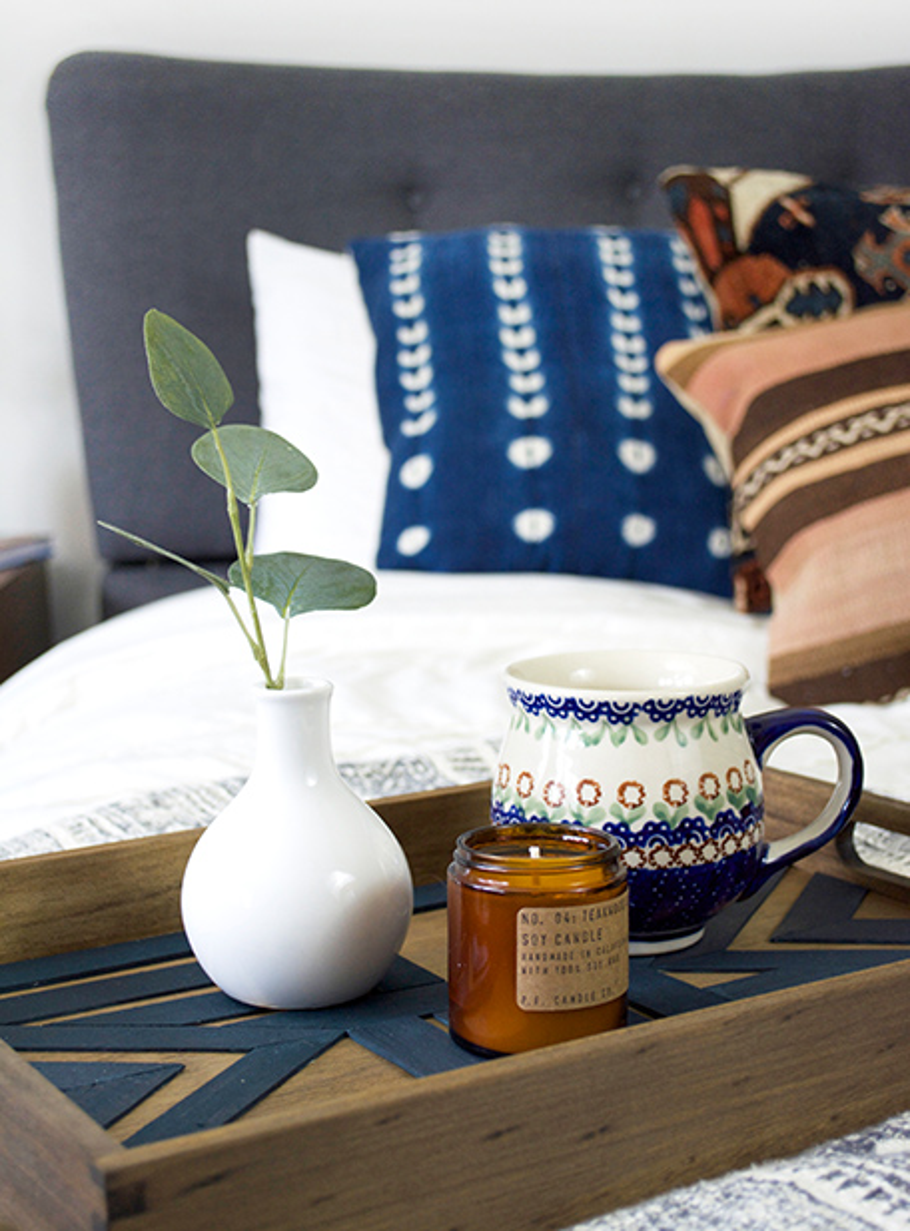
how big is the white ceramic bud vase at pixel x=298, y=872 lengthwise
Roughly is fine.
14 centimetres

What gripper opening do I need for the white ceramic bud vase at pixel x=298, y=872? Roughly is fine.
10 centimetres

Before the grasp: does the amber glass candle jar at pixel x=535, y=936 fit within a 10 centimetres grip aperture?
Yes

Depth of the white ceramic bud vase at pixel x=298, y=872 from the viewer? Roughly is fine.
82 centimetres

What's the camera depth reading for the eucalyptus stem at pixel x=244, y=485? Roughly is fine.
84 centimetres

